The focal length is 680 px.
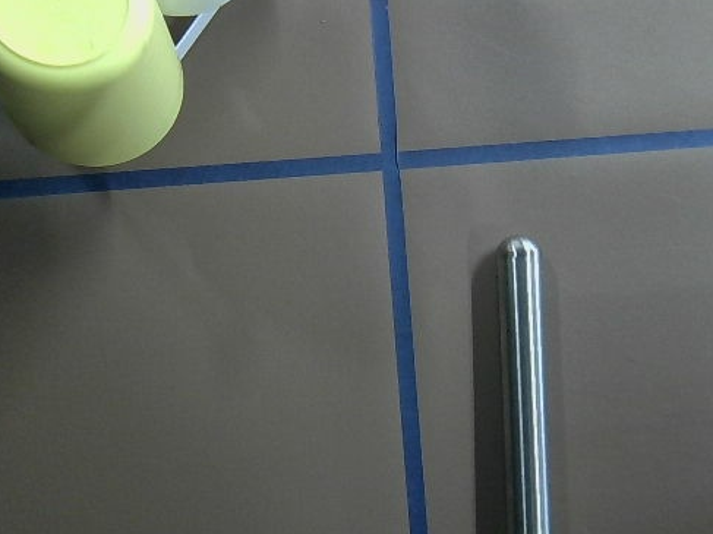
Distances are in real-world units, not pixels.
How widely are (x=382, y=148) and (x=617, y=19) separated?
0.147m

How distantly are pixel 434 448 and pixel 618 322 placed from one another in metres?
0.123

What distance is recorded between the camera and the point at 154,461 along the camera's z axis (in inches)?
14.58

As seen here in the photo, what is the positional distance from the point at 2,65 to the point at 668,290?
333 mm

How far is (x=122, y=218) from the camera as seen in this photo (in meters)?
0.368

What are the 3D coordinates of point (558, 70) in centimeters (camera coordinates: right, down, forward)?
(11.0, -10.7, 37.0)

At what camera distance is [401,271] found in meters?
0.371

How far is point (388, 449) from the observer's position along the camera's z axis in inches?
14.65

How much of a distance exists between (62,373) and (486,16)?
30.0 cm

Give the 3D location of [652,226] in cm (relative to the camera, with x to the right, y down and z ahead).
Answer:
(16.3, -2.3, 37.2)

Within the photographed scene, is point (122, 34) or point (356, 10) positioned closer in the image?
point (122, 34)

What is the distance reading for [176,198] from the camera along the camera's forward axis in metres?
0.368

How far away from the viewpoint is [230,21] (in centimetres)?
36.7

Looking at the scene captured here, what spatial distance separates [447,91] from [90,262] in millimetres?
214

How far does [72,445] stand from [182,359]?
0.075 meters

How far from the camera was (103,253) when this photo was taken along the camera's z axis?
0.368 metres

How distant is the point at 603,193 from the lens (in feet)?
1.219

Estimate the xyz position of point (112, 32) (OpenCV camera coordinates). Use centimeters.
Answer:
(-7.7, -7.4, 21.5)

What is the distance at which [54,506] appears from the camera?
0.370m

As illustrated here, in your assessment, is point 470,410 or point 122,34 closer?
point 122,34

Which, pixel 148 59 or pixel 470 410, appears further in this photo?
pixel 470 410
